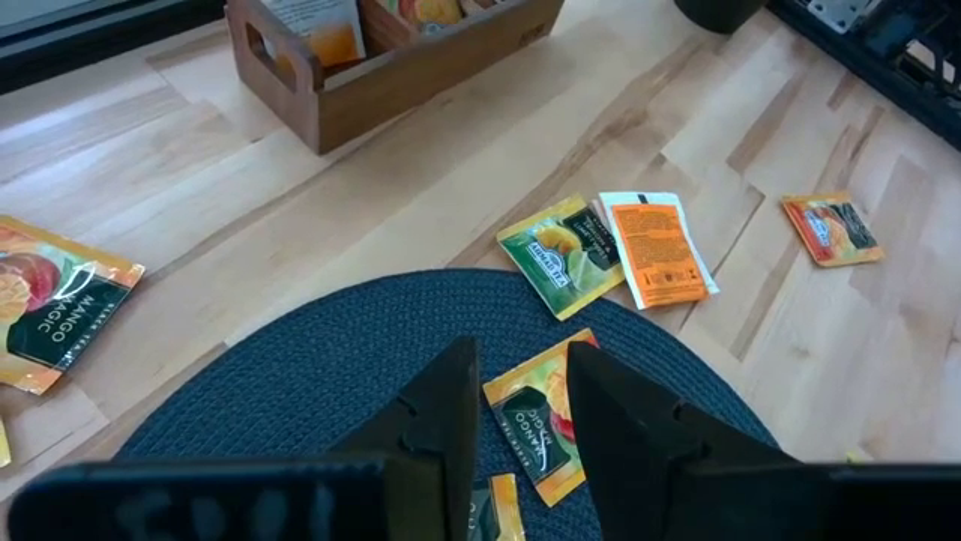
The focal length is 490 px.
Suppose scene points in front of the lens get negative z values. Which object's z is the maximum of the two, the orange foil tea packet at (68, 283) or the orange-red packet at (832, 230)?
The orange foil tea packet.
Would you need to subtract from the orange foil tea packet at (68, 283)'s x-coordinate to reach the centre's x?
No.
Would it be wrong to say the orange foil tea packet at (68, 283) is in the left half of the picture?
No.
Turn the picture a quarter turn clockwise: would the yellow packet at (559, 245) be below or above the orange-red packet at (832, 230)?
Above.
